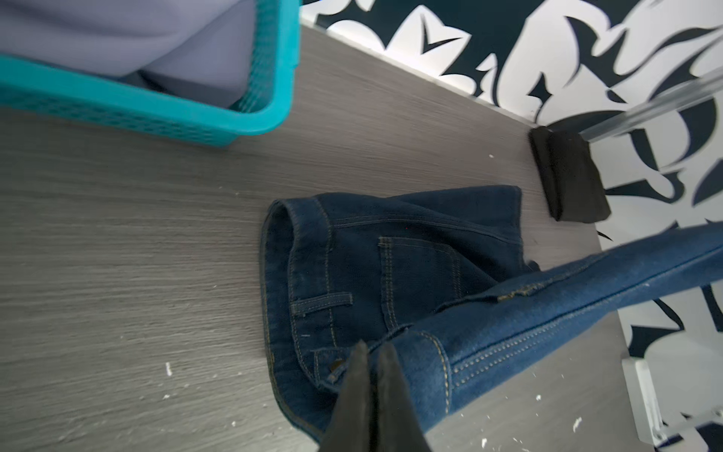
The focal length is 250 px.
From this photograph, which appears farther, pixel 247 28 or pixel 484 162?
pixel 484 162

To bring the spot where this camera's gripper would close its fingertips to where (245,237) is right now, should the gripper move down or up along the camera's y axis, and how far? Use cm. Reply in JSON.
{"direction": "up", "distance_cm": 3.2}

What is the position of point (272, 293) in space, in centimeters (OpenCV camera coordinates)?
(-9.4, 7.0, 24.3)

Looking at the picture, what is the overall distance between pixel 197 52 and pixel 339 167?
167 millimetres

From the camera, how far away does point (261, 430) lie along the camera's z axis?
21.9cm

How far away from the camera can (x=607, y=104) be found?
611mm

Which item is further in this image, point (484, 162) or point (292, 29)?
point (484, 162)

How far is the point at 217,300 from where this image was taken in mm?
224

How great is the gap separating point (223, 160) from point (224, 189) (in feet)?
0.09

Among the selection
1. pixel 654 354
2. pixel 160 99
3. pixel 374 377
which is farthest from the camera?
pixel 654 354

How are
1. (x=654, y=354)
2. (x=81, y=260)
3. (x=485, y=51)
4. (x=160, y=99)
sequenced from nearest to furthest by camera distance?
(x=160, y=99) < (x=81, y=260) < (x=485, y=51) < (x=654, y=354)

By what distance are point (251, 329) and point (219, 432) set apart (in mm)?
73

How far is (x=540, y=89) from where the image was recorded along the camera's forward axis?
0.54 meters

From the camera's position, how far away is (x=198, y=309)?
21.6 cm

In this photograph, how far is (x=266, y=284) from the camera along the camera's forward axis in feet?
0.80

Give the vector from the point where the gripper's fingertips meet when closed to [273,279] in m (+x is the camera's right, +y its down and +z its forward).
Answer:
(-0.094, 0.007, 0.152)

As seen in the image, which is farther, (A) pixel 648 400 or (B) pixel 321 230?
(A) pixel 648 400

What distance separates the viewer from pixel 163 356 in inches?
7.83

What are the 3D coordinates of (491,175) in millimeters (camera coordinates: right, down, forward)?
(225, -71, 474)

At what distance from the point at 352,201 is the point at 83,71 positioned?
0.22m

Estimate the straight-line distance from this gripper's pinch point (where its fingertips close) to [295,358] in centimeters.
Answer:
17.3

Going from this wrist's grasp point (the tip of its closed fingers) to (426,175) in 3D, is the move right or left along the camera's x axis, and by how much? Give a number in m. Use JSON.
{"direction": "right", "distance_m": 0.087}

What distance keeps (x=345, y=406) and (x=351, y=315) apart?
0.22 meters

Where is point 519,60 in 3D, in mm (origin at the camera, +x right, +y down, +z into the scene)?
(278, -272, 474)

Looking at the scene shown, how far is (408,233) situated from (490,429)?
270mm

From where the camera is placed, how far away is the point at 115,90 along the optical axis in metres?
0.14

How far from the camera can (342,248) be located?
0.28 metres
